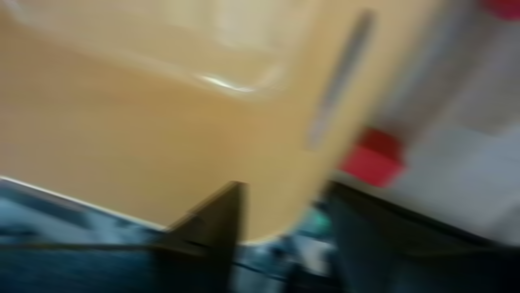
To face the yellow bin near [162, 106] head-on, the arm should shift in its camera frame up.
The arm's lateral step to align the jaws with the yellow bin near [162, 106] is 8 centimeters to the left.
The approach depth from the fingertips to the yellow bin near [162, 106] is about 9 centimeters.
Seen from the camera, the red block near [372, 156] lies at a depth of 19 centimeters.
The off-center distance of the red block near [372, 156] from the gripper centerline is 7 centimeters to the right.
